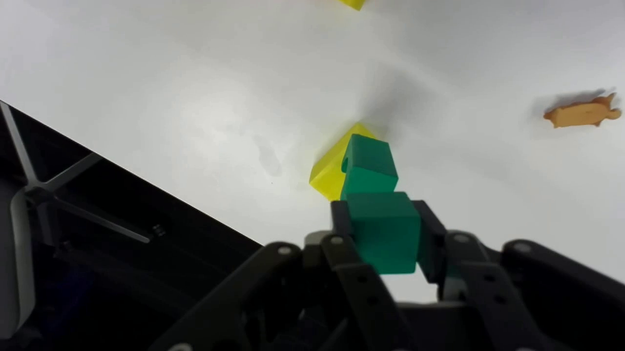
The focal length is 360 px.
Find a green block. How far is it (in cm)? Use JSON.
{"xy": [385, 216], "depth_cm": 14.9}
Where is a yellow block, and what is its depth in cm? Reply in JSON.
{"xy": [326, 181], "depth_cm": 28.7}
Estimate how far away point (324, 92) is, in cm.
28.6
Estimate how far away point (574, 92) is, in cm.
27.0
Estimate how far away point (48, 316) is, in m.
0.904
